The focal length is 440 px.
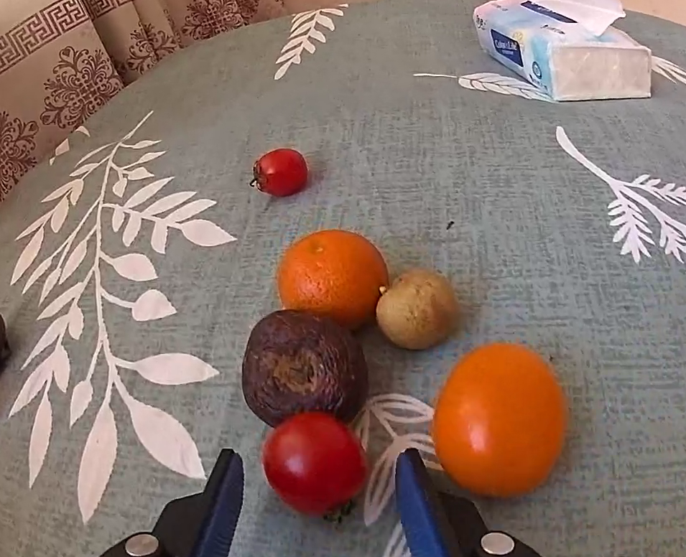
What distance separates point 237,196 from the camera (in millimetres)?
245

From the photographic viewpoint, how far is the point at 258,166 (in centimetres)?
23.0

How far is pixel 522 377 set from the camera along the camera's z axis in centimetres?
10.3

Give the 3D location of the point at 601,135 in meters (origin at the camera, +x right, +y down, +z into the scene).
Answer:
(0.152, -0.090, 0.220)

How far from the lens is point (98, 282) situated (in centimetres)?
22.2

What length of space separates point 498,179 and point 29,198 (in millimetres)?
379

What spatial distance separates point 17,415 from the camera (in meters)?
0.165

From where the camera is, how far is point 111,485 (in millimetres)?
132

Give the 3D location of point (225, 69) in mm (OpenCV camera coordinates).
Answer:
(-120, -229, 425)

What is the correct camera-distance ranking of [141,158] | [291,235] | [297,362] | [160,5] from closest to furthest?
[297,362], [291,235], [141,158], [160,5]

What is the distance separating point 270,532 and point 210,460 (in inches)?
1.35

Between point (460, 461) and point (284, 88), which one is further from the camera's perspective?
point (284, 88)

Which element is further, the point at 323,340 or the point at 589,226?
the point at 589,226

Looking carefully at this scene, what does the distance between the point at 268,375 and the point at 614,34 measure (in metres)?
0.304

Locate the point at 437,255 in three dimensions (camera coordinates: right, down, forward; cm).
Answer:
(3.9, -1.0, 17.9)

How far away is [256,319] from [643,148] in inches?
9.13

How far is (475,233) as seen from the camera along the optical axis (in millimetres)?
184

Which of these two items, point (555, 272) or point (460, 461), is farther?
point (555, 272)

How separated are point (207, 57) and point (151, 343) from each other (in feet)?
1.347

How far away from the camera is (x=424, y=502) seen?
0.282 feet

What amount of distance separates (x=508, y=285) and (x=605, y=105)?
185 mm

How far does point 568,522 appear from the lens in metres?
0.098

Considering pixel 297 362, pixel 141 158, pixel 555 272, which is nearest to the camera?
pixel 297 362
